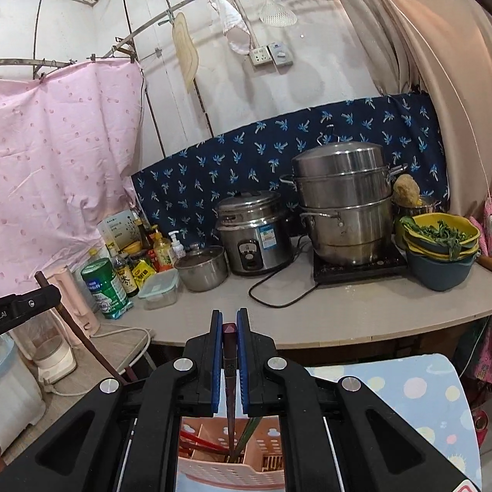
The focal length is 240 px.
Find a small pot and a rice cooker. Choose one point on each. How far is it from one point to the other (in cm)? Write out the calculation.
Small pot: at (202, 270), depth ≈ 79.9 cm
Rice cooker: at (255, 239), depth ≈ 75.0 cm
Difference in the image plane ≈ 20.1 cm
Depth difference = 79.9 - 75.0 = 4.9 cm
Distance = sqrt(difference in the image plane^2 + depth difference^2) = sqrt(20.1^2 + 4.9^2) = 20.7 cm
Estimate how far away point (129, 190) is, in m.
1.130
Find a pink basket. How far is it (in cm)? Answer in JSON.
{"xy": [264, 447], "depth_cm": 25.9}
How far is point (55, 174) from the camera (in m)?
0.731
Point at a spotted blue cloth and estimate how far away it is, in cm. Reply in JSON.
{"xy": [409, 380], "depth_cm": 30.4}
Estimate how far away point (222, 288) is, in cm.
80.9
